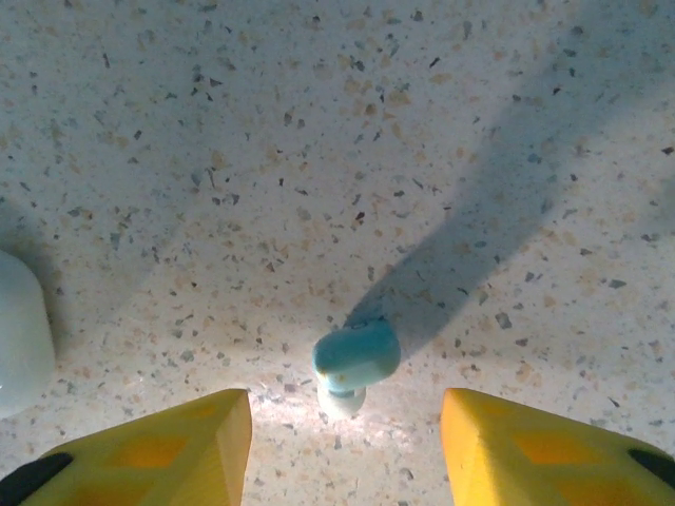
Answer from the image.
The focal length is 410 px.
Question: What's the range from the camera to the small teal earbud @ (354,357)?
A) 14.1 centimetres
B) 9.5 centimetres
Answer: B) 9.5 centimetres

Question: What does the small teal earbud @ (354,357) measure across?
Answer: 2.0 centimetres

